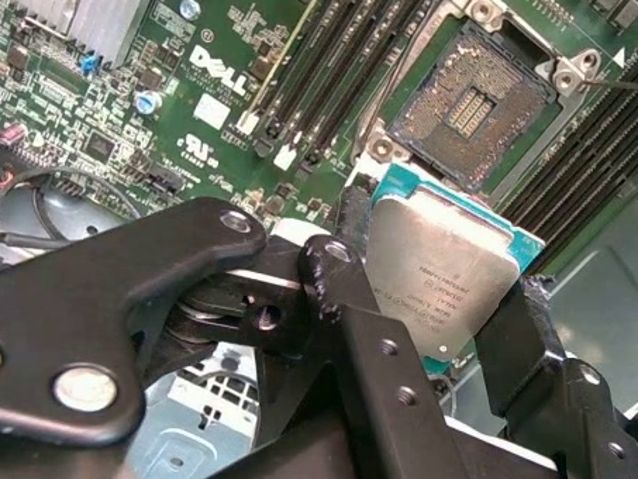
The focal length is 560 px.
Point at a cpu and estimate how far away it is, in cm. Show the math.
Pixel: (440, 288)
Edge pixels: (370, 215), (491, 312)
Size in the image = √((491 − 370)² + (312 − 215)²) = 155 px
True size ≈ 4.2 cm
Depth = focal length × true size / size in the image = 560 × 4.2 / 155 = 15.2 cm
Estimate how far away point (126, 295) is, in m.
0.076
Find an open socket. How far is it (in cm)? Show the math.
Pixel: (476, 97)
Edge pixels: (426, 165), (522, 57)
Size in the image = √((522 − 426)² + (165 − 57)²) = 144 px
True size ≈ 6.2 cm
Depth = focal length × true size / size in the image = 560 × 6.2 / 144 = 24.1 cm
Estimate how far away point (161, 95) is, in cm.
24.7
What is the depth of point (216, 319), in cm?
10.4
